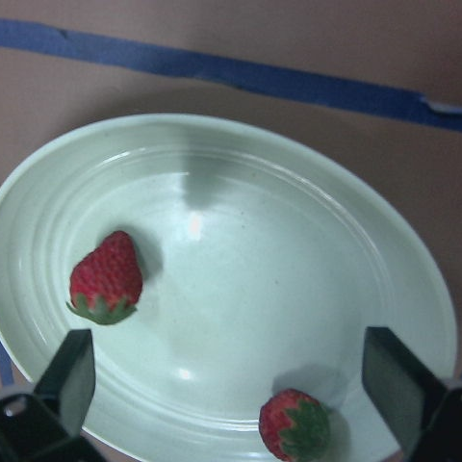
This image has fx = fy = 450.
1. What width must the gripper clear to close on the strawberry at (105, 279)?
2.9 cm
